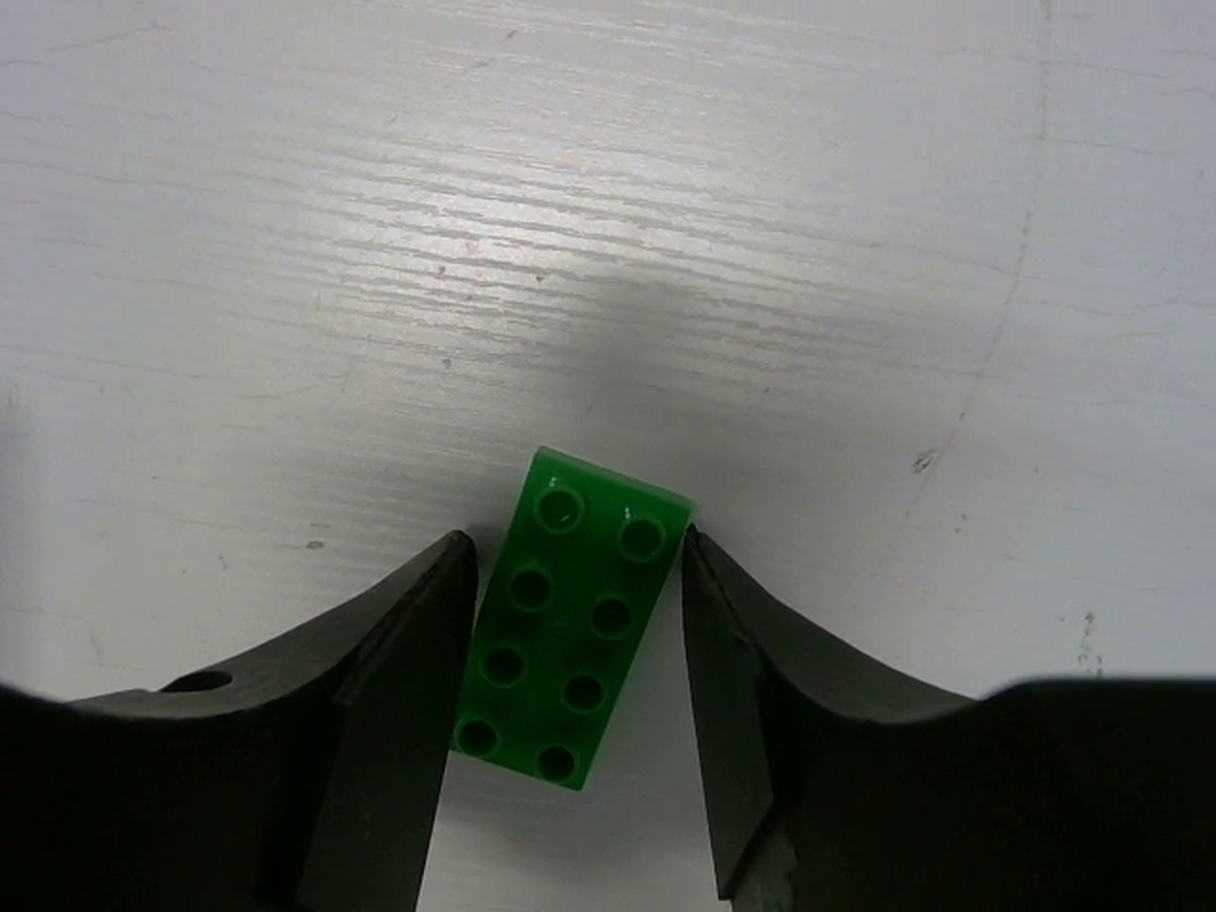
[INFO] the small green studded plastic brick seen at (593, 540) grip opening: 3.0 cm
[INFO] max dimension of the small green studded plastic brick seen at (593, 540): 6.2 cm
